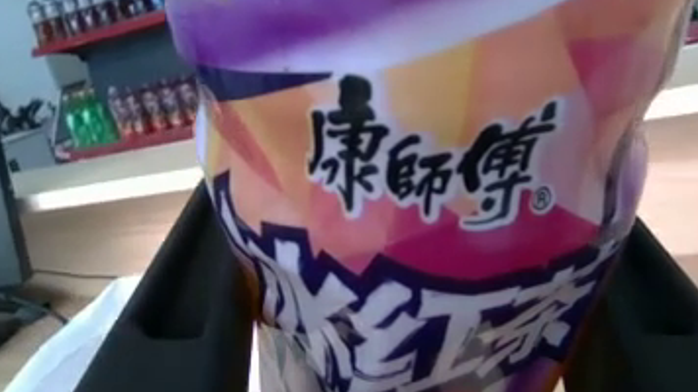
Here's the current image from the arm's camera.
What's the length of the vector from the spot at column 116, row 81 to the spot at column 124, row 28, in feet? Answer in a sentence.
distance from the spot at column 116, row 81 to the spot at column 124, row 28 is roughly 0.9 ft

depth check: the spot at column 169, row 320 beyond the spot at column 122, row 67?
no

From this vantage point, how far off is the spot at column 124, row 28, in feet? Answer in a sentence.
The distance from the camera to the spot at column 124, row 28 is 7.1 ft.

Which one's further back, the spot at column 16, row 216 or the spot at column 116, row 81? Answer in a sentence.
Of the spot at column 16, row 216 and the spot at column 116, row 81, the one farther from the camera is the spot at column 116, row 81.

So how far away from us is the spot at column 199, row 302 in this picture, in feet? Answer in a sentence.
The distance between the lens and the spot at column 199, row 302 is 0.3 ft.

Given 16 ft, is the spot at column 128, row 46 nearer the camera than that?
yes

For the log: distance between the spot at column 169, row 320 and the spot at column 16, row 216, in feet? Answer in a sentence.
Measured in 3D, the distance from the spot at column 169, row 320 to the spot at column 16, row 216 is 2.2 ft.

